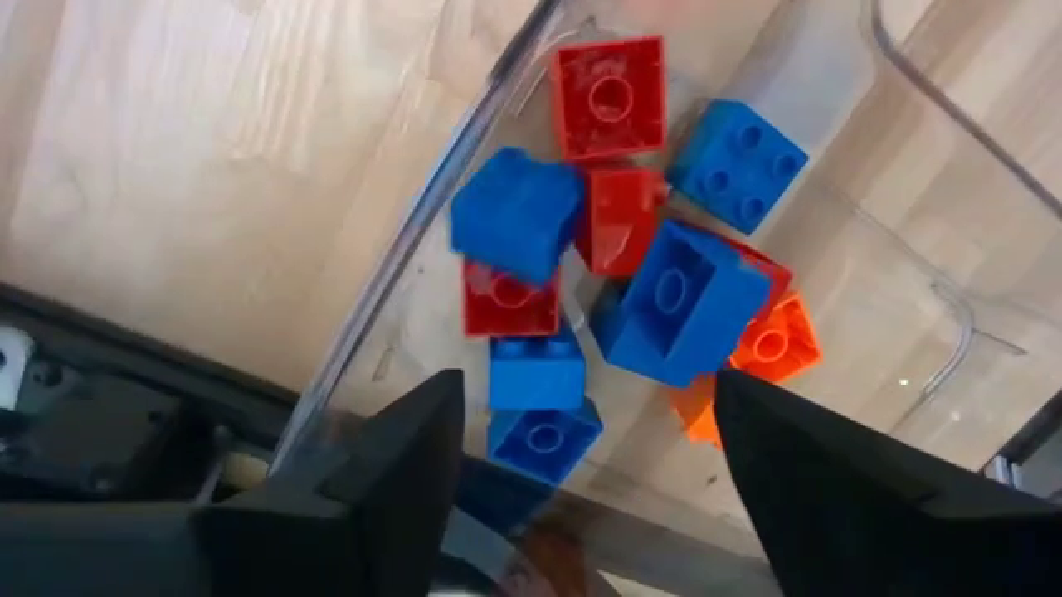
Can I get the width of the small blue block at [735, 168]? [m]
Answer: I'd put it at 0.035 m.
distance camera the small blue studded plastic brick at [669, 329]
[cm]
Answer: About 15.6 cm.
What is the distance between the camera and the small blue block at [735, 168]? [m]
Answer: The camera is 0.173 m from the small blue block at [735, 168].
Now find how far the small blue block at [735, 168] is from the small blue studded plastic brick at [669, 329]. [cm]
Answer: My estimate is 6.0 cm.
